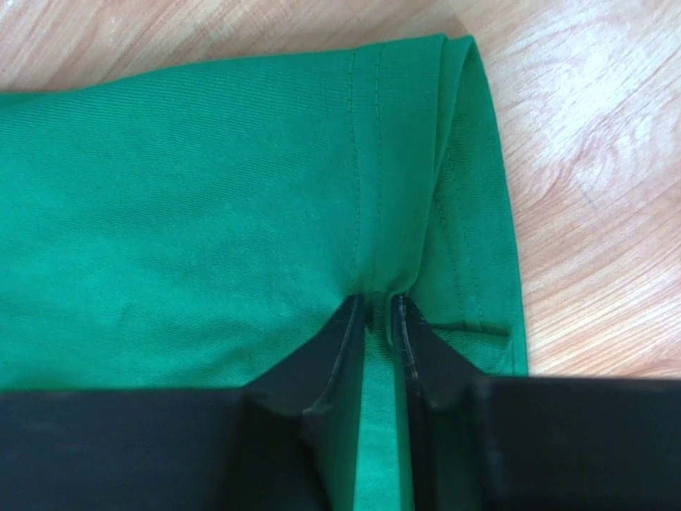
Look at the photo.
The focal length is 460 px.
Query: I need to know: is the surface at (240, 255) nearer the camera than the surface at (401, 35) is?
Result: nope
Query: Which one is closer up, the surface at (318, 397) or the surface at (233, 158)? Reply in plain English.
Result: Comparing the surface at (318, 397) and the surface at (233, 158), the smaller distance from the camera belongs to the surface at (318, 397).
Query: depth of the surface at (8, 349)
Reply in plain English.
Result: As far as I can tell, the surface at (8, 349) is 19.3 centimetres from the camera.
Query: Estimate the camera's range to the surface at (369, 254). Reply in plain English.
Result: The distance from the camera to the surface at (369, 254) comes out to 13.7 centimetres.
Query: What is the distance between the camera and the surface at (581, 297)? Reply in plain English.
Result: As far as I can tell, the surface at (581, 297) is 13.7 centimetres from the camera.
